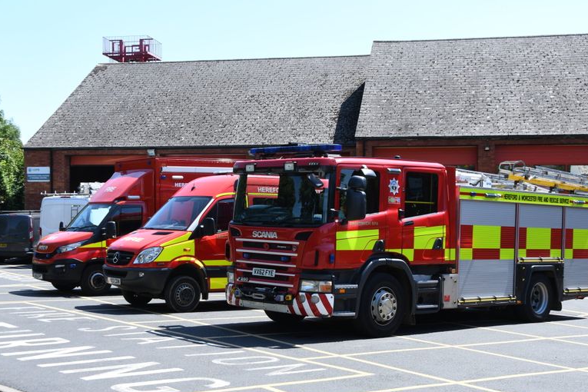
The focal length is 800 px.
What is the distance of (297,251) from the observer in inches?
447

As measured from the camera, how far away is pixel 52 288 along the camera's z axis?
19.6 meters

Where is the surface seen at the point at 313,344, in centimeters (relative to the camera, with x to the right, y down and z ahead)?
(28, 211, 1131)

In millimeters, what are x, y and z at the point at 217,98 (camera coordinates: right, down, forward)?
(-3705, -4686, 38524)

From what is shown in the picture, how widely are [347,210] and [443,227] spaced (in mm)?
2252

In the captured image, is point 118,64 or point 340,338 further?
point 118,64

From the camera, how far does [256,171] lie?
40.5 feet

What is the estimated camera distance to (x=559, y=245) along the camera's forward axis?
1517 centimetres

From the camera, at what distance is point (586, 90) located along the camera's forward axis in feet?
107

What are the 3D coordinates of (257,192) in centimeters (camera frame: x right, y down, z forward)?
(-58, -5, 1252)

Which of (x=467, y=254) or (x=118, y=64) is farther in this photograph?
(x=118, y=64)

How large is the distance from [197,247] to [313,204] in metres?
4.10

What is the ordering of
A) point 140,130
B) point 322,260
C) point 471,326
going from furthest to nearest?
1. point 140,130
2. point 471,326
3. point 322,260

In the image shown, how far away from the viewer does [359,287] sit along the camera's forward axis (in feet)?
37.7

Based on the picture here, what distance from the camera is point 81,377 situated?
8.59 m

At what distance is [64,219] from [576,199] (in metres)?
17.2

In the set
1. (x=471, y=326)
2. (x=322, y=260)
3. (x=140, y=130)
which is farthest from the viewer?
(x=140, y=130)

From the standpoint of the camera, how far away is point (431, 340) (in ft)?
39.3

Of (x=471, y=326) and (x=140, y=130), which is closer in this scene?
(x=471, y=326)

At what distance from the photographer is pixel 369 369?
9.40 metres

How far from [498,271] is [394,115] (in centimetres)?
1972

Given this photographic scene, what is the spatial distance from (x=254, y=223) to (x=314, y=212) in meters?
1.13

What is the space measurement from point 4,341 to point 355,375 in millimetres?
5070
